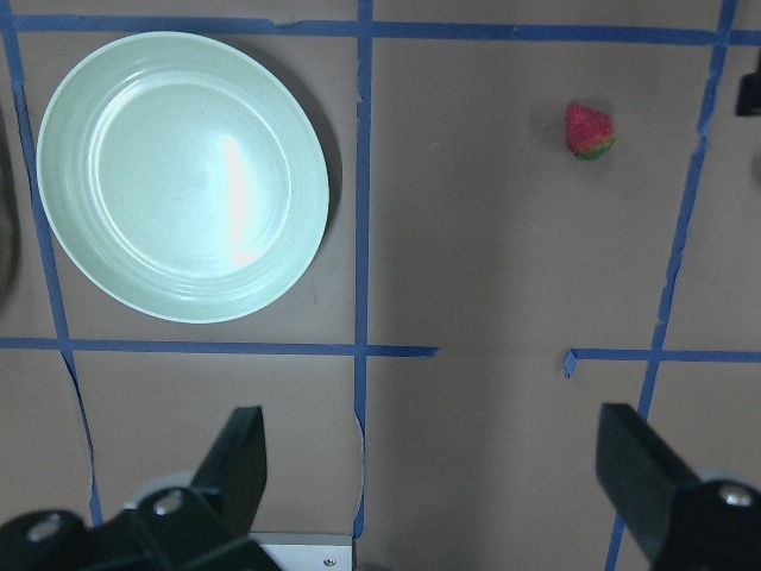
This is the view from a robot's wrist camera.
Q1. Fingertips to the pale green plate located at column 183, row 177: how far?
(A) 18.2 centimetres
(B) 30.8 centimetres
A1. B

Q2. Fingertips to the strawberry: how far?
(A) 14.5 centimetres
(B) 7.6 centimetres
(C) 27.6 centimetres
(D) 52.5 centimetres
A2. C

